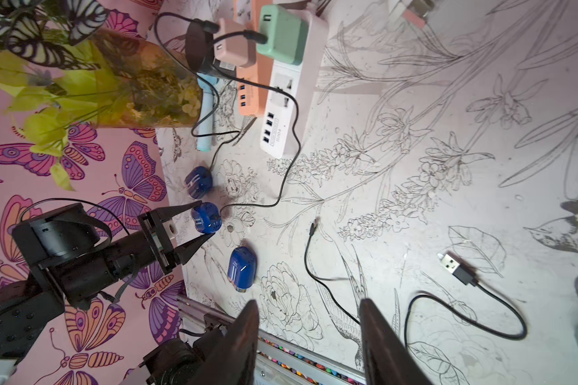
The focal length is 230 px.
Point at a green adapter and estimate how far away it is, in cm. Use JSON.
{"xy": [281, 25], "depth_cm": 21.4}
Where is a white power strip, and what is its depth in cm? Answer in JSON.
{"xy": [292, 78], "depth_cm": 26.3}
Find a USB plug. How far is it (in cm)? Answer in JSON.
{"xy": [466, 275], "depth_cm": 19.5}
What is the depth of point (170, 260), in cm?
38.2
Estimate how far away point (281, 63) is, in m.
0.27
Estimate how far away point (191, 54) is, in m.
0.35
